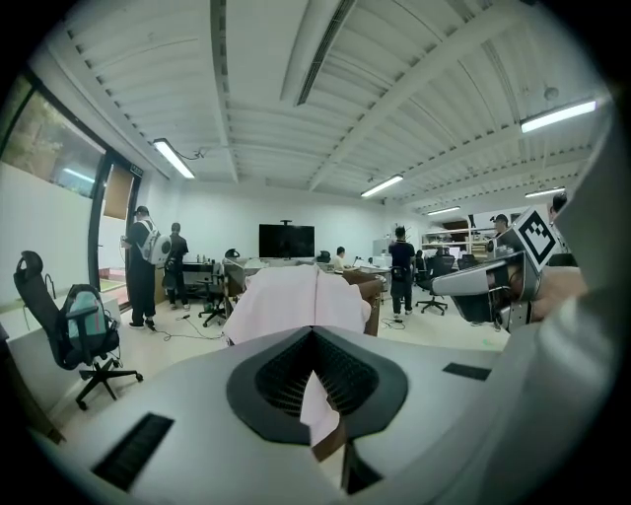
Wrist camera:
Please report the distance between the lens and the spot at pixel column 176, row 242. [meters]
2.04m
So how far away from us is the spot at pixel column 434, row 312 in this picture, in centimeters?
238cm
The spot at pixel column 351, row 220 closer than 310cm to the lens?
no
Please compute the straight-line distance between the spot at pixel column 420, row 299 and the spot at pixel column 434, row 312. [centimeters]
80cm
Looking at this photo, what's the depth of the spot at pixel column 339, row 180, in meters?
3.44m
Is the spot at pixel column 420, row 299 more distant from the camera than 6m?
no
